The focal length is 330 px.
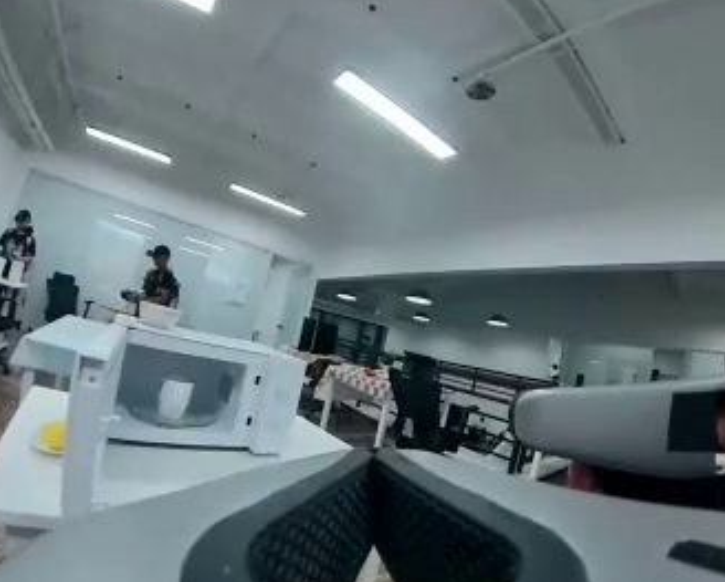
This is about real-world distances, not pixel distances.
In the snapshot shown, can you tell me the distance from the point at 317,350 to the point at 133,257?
3283 millimetres

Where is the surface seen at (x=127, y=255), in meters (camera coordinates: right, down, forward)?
(-3.704, -0.553, 4.637)

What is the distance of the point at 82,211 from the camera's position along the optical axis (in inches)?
166.72

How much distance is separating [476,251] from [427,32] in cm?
232.6

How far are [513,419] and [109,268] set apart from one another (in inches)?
232.16

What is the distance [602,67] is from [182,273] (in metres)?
5.974

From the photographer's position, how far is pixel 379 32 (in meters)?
2.511

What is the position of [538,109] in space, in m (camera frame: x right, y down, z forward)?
(1.732, -1.803, 2.826)

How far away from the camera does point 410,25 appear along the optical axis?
2363 millimetres

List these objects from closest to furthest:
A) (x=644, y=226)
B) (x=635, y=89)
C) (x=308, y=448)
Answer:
(x=308, y=448), (x=635, y=89), (x=644, y=226)

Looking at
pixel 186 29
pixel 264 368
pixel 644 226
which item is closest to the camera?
pixel 264 368

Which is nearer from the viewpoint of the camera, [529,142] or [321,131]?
[529,142]

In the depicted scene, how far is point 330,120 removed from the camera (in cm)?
403.9

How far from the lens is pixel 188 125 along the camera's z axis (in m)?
4.577

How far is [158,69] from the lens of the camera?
345.1 centimetres

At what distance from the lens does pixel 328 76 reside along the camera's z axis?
3238 mm

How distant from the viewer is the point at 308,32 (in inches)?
105.10

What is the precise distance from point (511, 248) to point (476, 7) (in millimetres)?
2308

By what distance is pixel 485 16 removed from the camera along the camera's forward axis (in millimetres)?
2052

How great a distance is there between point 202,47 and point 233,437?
161.12 inches

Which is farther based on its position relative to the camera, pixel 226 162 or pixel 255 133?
pixel 226 162

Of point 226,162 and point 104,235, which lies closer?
point 104,235

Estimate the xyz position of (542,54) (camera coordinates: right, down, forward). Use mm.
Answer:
(1429, -1899, 2130)
